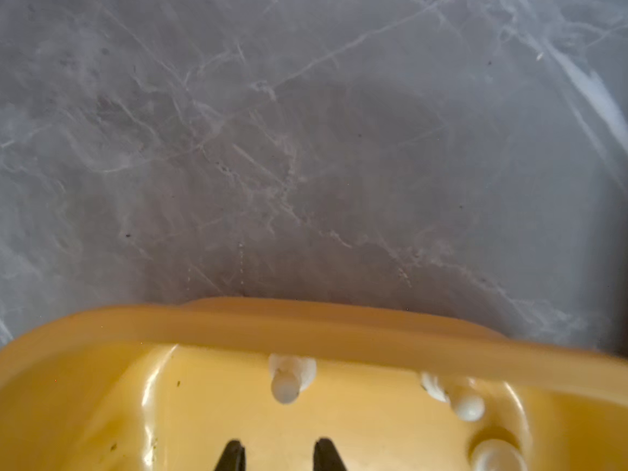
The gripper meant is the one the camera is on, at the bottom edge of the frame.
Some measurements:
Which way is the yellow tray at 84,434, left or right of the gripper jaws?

Confirmed: left.

